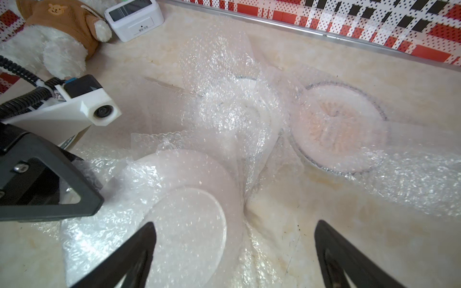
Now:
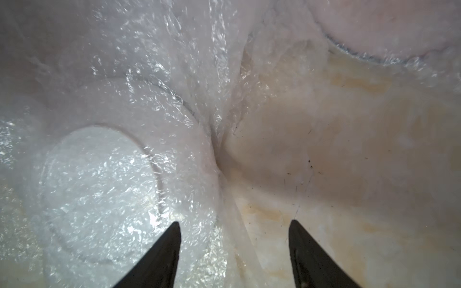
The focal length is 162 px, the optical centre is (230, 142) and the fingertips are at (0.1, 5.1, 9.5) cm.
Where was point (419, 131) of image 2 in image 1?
[364, 216]
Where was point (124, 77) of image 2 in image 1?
[205, 154]
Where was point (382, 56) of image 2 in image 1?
[333, 170]
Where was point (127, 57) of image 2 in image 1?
[210, 147]
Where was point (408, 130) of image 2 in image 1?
[358, 214]
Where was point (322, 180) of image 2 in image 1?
[307, 240]
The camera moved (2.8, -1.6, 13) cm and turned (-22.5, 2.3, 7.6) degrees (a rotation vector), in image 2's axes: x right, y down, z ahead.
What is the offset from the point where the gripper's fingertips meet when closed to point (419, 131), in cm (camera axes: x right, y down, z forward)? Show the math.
Same point in image 1: (364, 216)
Lens distortion: small
Without the rotation = (364, 216) rotated by (22.5, -2.3, -7.6) degrees = (348, 131)
Parallax in x = 348 − 419 = -71 px
Pixels from centre = 348 − 230 = 118 px
Depth = (focal length × move right − pixels from centre × move ahead) / parallax = (162 × 2.8 − 118 × 13) / (-71) = (453.6 − 1534) / (-71) = -1080.4 / (-71) = 15.2 cm
Right of the camera ≈ 17.9 cm
Down from the camera ≈ -1.0 cm
Offset = (right, down, depth) − fingertips = (17.9, -1.0, 15.2) − (0.1, 5.1, 9.5) = (17.8, -6.1, 5.7) cm
Between the fingers? no
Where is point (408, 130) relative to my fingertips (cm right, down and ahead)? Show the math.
Same point in image 1: (358, 214)
Lens distortion: small
Without the rotation = (358, 214) rotated by (22.5, -2.3, -7.6) degrees = (343, 130)
Parallax in x = 343 − 408 = -65 px
Pixels from centre = 343 − 230 = 113 px
Depth = (focal length × move right − pixels from centre × move ahead) / parallax = (162 × 2.8 − 113 × 13) / (-65) = (453.6 − 1469) / (-65) = -1015.4 / (-65) = 15.6 cm
Right of the camera ≈ 17.3 cm
Down from the camera ≈ -1.1 cm
Offset = (right, down, depth) − fingertips = (17.3, -1.1, 15.6) − (0.1, 5.1, 9.5) = (17.2, -6.2, 6.1) cm
Between the fingers? no
